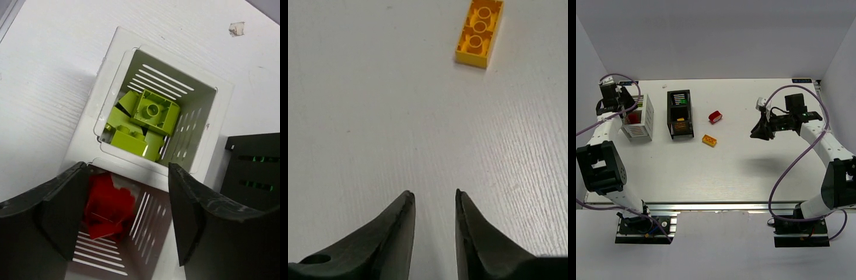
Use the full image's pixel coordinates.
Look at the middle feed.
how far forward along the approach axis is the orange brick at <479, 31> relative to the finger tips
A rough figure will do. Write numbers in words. Nine inches
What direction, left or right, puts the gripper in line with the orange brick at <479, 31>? Right
